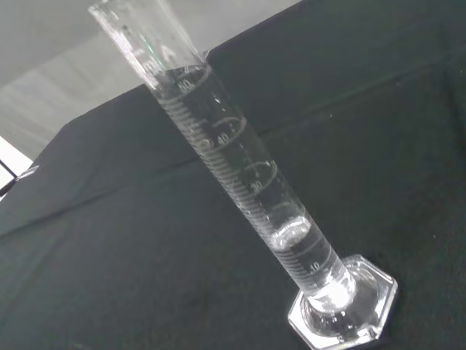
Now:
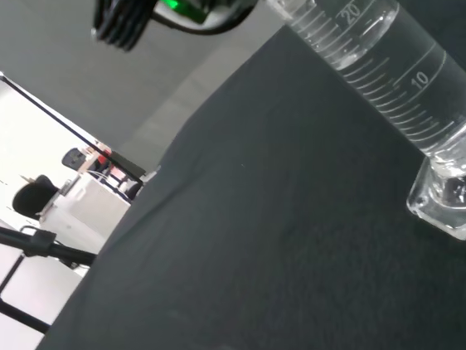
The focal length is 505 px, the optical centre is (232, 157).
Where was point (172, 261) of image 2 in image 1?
[69, 291]
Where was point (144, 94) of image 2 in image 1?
[10, 59]
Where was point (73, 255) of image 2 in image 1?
out of view
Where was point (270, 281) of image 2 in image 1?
[175, 344]
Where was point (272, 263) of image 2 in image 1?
[176, 327]
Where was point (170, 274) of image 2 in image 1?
[67, 305]
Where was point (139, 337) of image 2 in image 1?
out of view
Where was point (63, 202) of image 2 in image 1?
out of view
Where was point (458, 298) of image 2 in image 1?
out of view
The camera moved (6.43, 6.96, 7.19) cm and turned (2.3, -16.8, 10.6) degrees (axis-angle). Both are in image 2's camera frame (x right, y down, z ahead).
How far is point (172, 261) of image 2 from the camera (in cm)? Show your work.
Same point in image 1: (69, 291)
Lens distortion: small
Corrected for the turn = (69, 291) rotated by (-2.3, 16.8, -10.6) degrees = (249, 320)
Parallax in x = 249 − 172 = 77 px
Pixels from centre = 249 − 232 = 17 px
Depth = (focal length × move right − pixels from centre × move ahead) / parallax = (505 × 6.43 − 17 × 7.19) / 77 = (3247.15 − 122.23) / 77 = 3124.92 / 77 = 40.6 cm
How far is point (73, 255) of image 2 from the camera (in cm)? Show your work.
Same point in image 1: out of view, so can't triangulate
Depth ≈ 78.3 cm
